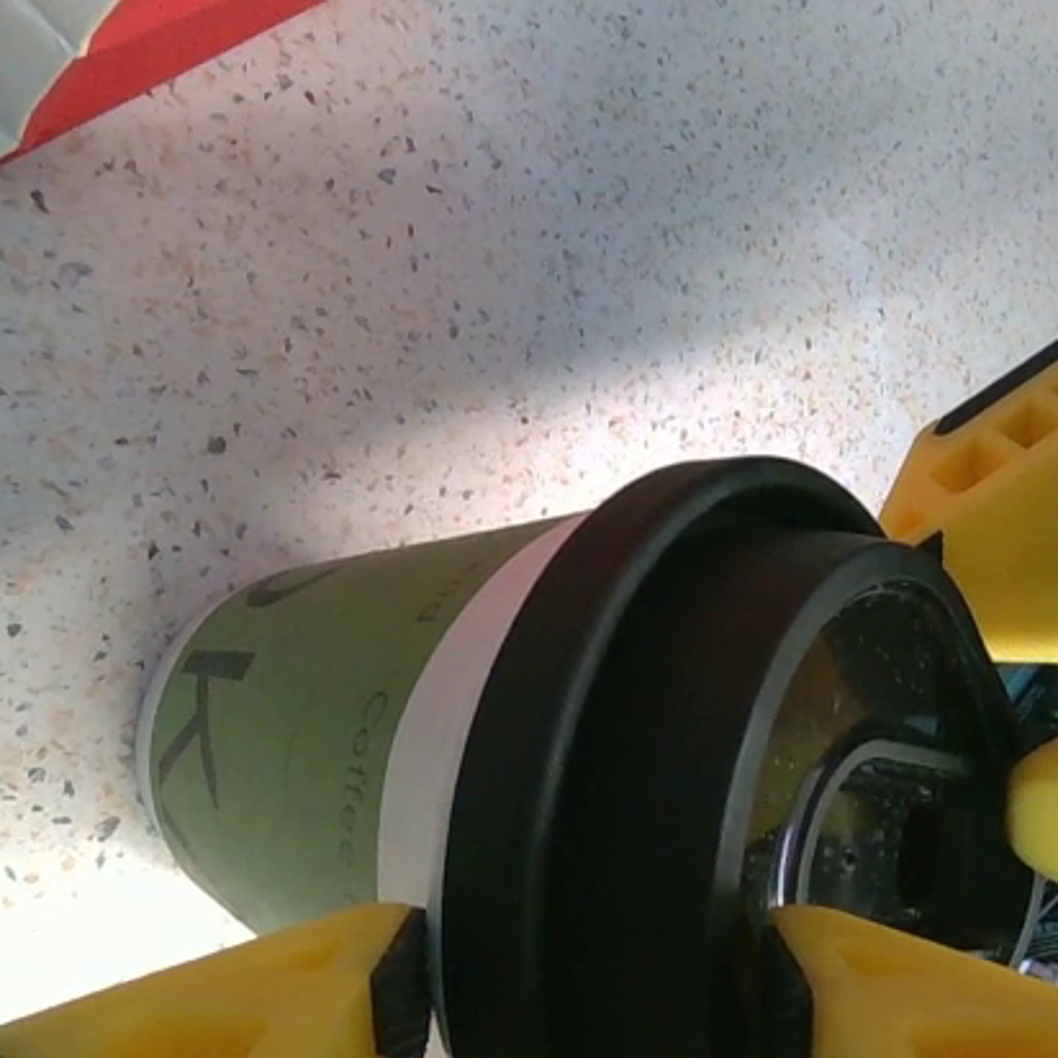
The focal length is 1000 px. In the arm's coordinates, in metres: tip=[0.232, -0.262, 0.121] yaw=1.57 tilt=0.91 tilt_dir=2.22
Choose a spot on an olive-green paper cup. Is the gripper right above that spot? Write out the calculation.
Olive-green paper cup: at (304, 733)
Spot straight below the gripper: (586, 956)
Gap right in the image ≈ -0.004 m
Gap up in the image ≈ 0.017 m
Image right, in the arm's axes = (cos(yaw), sin(yaw)) = (cos(1.57), sin(1.57)) = (0.001, 1.000)
Image up, in the arm's axes = (-sin(yaw), cos(yaw)) = (-1.000, 0.001)
Move = gap right × image right + gap up × image up = -0.004 × (0.001, 1.000) + 0.017 × (-1.000, 0.001) = (-0.017, -0.004) m
Goal = tip + move = (0.232, -0.262) + (-0.017, -0.004) = (0.215, -0.266) m
Length of the move = √((-0.017)² + (-0.004)²) = 0.017 m
Lined up (within 0.02 m)? 0.017 < 0.02, so yes
